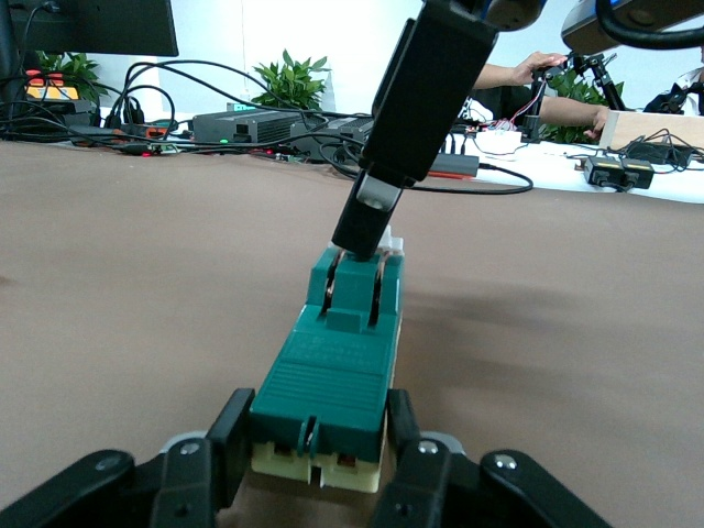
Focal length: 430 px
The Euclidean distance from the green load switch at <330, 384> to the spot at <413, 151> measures 10.0 cm.
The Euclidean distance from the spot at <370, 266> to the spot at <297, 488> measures 9.8 cm.
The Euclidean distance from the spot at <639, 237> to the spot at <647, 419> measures 29.9 cm.
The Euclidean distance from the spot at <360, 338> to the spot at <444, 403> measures 5.1 cm.
